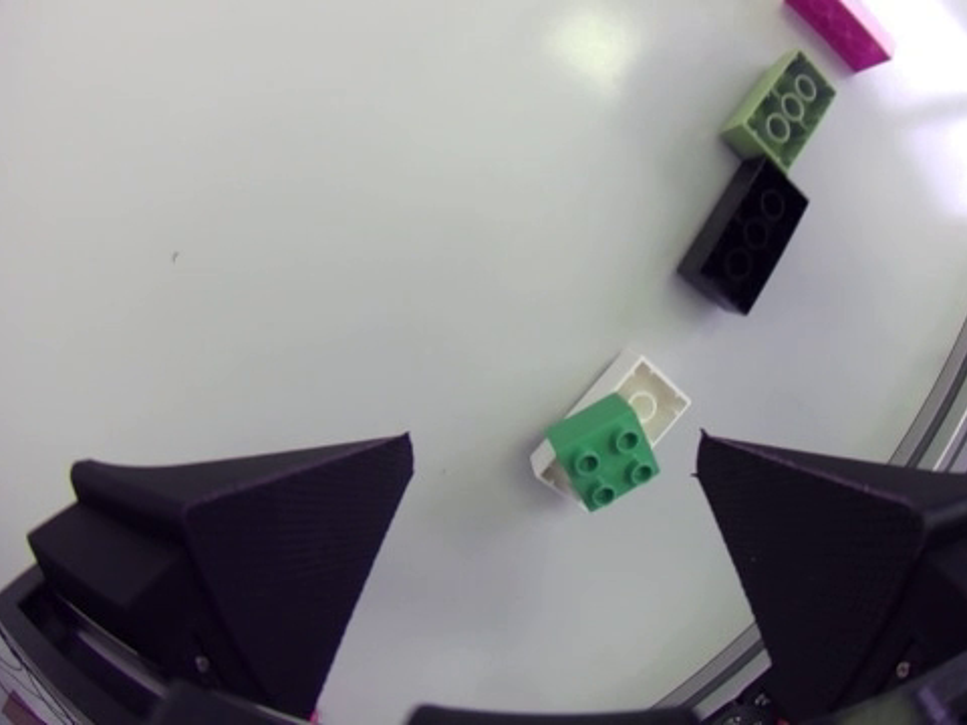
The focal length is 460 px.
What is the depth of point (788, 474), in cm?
7.0
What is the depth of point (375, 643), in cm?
20.1
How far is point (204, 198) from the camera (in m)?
0.15
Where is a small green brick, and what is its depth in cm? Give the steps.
Location: (605, 460)
Edges: (581, 411), (628, 492)
Size in the image = √((628 − 581)² + (492 − 411)²) = 94 px
Actual size ≈ 3.5 cm
Distance = focal length × actual size / size in the image = 460 × 3.5 / 94 = 17.1 cm
